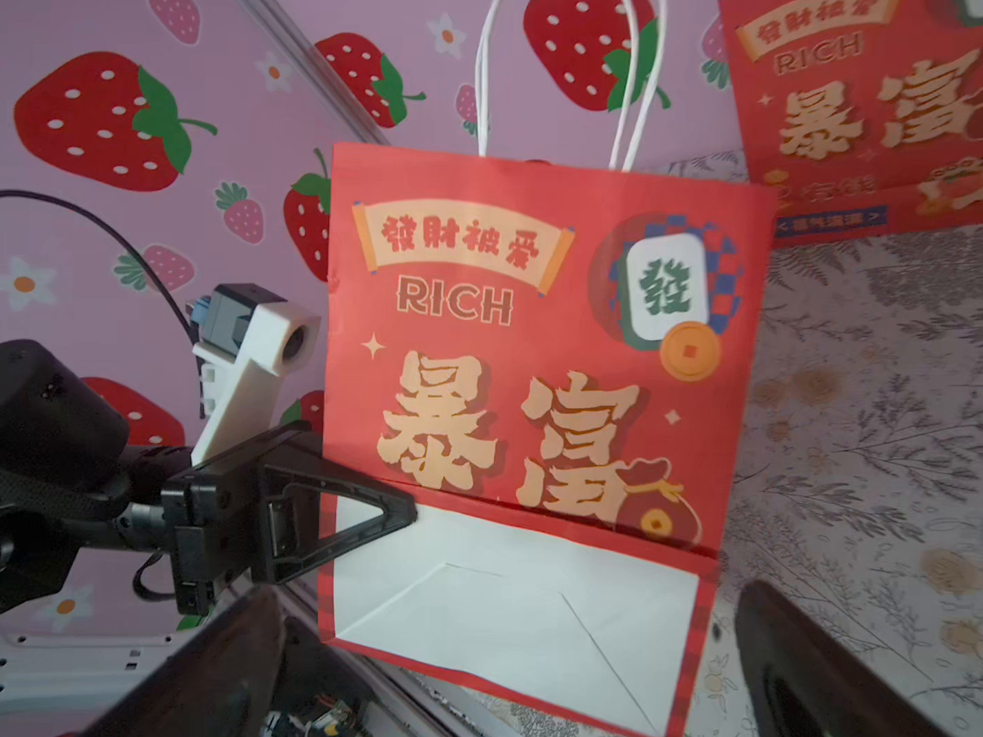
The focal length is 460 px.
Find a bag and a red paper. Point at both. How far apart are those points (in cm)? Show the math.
Bag: pixel (547, 299), depth: about 21.6 cm
Red paper: pixel (520, 385), depth: about 22.7 cm
Gap across the image: about 4.0 cm
Depth gap = 22.7 - 21.6 = 1.1 cm
Total distance = sqrt(gap across the image^2 + depth gap^2) = sqrt(4.0^2 + 1.1^2) = 4.1 cm
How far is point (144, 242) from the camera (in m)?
0.671
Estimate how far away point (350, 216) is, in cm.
22.8
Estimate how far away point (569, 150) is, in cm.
77.9
